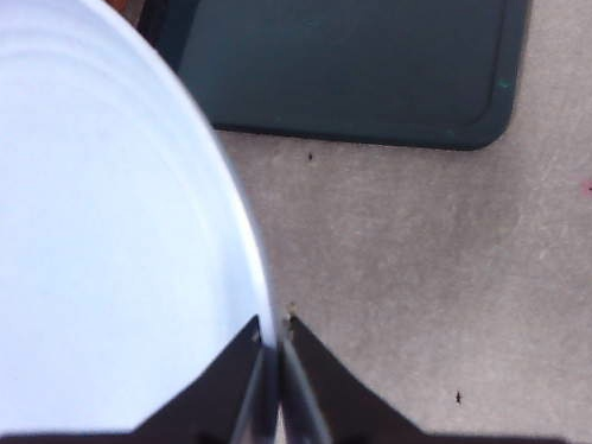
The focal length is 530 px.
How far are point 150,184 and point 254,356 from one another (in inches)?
2.79

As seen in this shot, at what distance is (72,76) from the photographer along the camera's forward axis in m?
0.154

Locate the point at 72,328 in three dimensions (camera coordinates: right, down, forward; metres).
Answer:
(-0.076, 0.036, 0.179)

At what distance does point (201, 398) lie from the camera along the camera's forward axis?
0.088m

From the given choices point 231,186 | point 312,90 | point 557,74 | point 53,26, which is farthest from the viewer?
point 312,90

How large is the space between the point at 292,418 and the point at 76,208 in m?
0.101

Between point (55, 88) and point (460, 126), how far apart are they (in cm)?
23.3

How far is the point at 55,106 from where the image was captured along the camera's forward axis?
16.0cm

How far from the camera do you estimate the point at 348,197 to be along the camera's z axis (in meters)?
0.331

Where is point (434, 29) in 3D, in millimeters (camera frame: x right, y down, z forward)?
(86, -120, 339)

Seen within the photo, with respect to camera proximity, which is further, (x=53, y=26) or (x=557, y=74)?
(x=557, y=74)

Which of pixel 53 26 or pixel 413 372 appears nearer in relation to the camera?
pixel 53 26

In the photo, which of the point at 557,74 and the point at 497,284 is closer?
the point at 497,284

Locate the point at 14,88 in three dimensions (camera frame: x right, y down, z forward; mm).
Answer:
(-87, -41, 163)

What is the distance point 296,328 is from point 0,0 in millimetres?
123

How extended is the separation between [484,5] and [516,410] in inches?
9.27

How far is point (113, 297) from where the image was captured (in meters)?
0.170

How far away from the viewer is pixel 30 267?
0.180 metres

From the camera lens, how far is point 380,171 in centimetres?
33.0

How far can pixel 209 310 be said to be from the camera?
154 mm

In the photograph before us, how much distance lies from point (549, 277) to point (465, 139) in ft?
0.291

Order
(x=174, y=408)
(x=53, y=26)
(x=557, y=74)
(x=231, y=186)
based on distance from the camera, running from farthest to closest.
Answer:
(x=557, y=74) → (x=53, y=26) → (x=231, y=186) → (x=174, y=408)

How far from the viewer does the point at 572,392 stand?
27.4 cm
